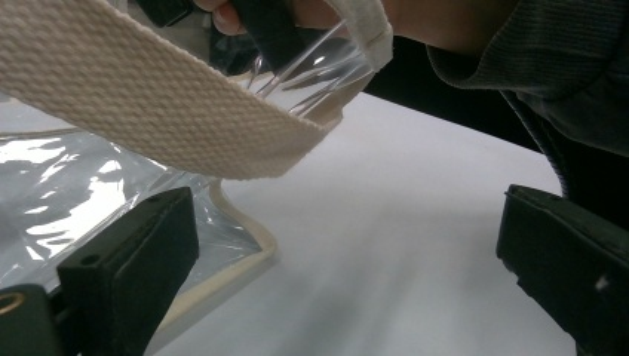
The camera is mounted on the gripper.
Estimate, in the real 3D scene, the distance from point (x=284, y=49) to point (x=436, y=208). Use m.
0.214 metres
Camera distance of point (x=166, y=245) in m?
It's roughly 0.076 metres from the lens.
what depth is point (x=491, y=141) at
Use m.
It's 0.549 metres away.
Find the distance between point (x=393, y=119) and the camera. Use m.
Roughly 0.551 metres from the viewpoint.
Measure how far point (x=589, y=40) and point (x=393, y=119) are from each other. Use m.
The distance is about 0.409 metres.
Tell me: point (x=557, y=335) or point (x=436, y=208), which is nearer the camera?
It looks like point (x=557, y=335) is nearer.
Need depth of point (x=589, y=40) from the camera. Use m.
Somewhere near 0.144 metres.
